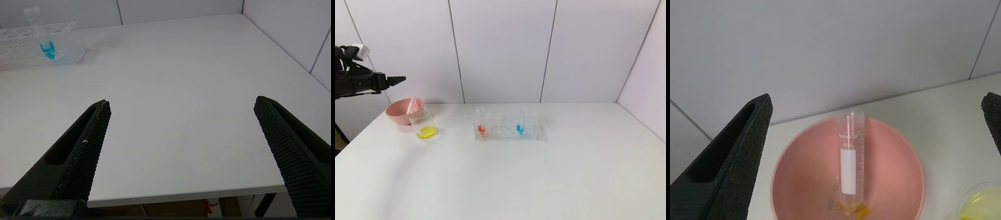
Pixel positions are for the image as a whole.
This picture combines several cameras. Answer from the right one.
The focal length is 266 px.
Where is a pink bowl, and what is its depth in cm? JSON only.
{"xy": [919, 179], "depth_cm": 25.0}
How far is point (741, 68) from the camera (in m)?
0.292
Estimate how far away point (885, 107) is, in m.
0.393
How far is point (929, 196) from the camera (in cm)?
31.5
